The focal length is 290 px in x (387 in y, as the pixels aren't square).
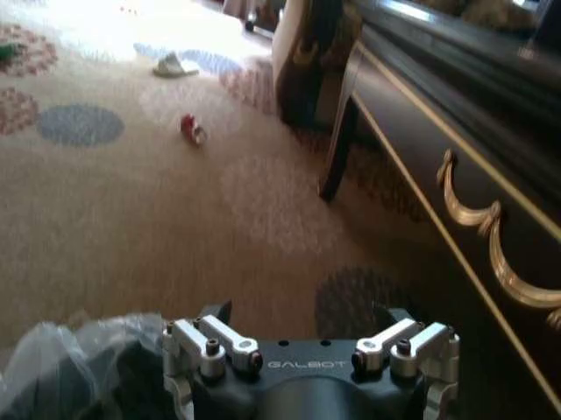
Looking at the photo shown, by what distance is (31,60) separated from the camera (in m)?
1.12

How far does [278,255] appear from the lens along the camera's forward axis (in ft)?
2.58

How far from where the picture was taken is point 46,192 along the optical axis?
0.70m

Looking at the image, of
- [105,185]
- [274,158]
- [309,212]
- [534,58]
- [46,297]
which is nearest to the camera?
[534,58]

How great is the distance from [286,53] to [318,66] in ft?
0.52

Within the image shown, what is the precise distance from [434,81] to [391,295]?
457 mm

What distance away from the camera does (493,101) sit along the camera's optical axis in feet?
1.26

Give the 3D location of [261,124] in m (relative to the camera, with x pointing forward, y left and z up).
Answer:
(1.342, 0.095, 0.321)

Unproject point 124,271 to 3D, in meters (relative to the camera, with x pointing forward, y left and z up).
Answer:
(0.613, 0.338, -0.090)

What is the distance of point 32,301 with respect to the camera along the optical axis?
518 mm

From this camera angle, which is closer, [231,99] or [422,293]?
[422,293]

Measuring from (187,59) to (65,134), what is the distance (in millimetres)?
927

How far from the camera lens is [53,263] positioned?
0.58 metres

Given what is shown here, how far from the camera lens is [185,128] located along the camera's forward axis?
106.3 cm

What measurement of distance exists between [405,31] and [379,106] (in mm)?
143

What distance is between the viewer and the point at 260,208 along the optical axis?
904mm

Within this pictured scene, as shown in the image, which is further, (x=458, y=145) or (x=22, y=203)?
(x=22, y=203)
